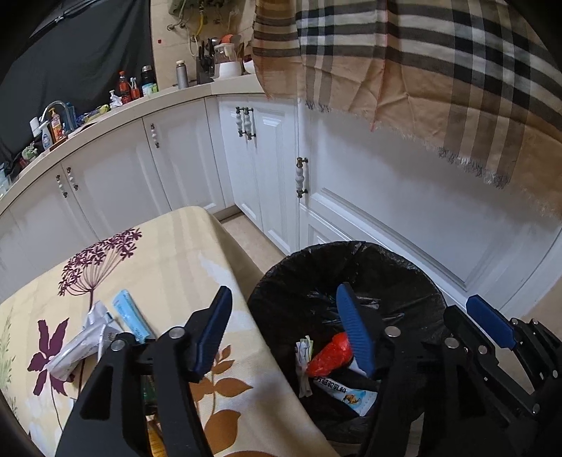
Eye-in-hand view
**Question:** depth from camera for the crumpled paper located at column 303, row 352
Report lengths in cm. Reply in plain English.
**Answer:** The camera sees the crumpled paper located at column 303, row 352 at a depth of 27.9 cm.

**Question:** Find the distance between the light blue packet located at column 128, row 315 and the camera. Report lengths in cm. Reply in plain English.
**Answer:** From the lens, the light blue packet located at column 128, row 315 is about 14.4 cm away.

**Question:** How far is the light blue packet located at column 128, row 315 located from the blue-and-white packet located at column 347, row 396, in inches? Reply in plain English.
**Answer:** The actual distance between the light blue packet located at column 128, row 315 and the blue-and-white packet located at column 347, row 396 is close to 11.1 in.

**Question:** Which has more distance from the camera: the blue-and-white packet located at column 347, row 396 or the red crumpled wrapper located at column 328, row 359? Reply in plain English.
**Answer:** Of the red crumpled wrapper located at column 328, row 359 and the blue-and-white packet located at column 347, row 396, the camera is farther from the red crumpled wrapper.

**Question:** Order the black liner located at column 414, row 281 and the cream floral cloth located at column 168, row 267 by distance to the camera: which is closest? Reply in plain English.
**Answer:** Between the black liner located at column 414, row 281 and the cream floral cloth located at column 168, row 267, the one that comes first in depth is the cream floral cloth.

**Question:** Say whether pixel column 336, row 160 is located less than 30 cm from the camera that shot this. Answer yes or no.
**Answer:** no

